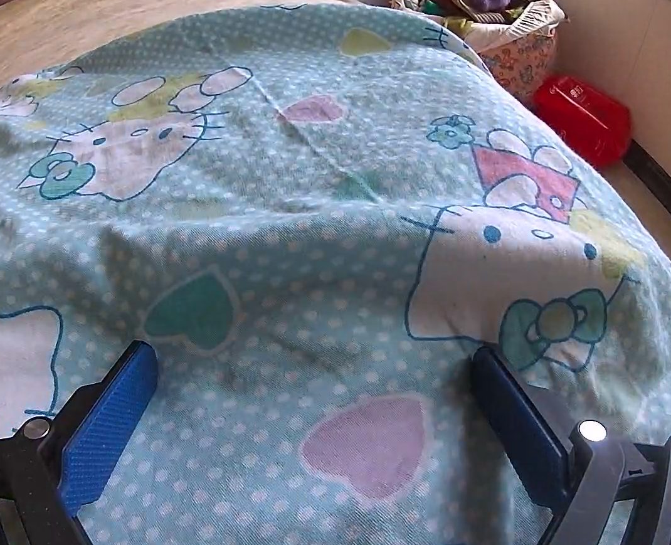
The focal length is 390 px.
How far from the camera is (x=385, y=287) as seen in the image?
0.099 m

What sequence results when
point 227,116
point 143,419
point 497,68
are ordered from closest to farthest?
point 143,419 → point 227,116 → point 497,68

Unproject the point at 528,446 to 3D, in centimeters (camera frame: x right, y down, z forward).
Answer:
(4.3, 3.9, 7.2)

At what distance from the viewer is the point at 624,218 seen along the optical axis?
13.3cm

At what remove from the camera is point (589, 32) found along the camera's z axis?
0.935 m

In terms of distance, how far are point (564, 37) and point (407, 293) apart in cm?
149.4

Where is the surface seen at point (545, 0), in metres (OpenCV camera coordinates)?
(0.673, -0.815, 0.837)

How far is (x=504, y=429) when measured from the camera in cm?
8.2

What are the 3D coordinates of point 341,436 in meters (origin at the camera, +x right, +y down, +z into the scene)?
(0.002, 0.037, 0.082)

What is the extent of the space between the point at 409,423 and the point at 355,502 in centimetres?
2.3

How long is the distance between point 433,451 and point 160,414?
0.067 metres

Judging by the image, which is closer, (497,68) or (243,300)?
(243,300)

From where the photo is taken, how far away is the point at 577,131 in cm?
102.2

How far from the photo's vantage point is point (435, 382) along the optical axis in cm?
9.1

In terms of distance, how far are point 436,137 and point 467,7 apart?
109.2 cm

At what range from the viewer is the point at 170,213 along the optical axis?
0.418 ft

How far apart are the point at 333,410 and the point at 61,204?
0.433ft

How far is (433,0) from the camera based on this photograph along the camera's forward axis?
966 millimetres

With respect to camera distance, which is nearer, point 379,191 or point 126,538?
point 126,538

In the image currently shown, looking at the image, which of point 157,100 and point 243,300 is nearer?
point 243,300

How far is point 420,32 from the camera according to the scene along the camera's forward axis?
222 mm

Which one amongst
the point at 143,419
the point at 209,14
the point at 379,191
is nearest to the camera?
the point at 143,419

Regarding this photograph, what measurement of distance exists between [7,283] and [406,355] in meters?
0.126
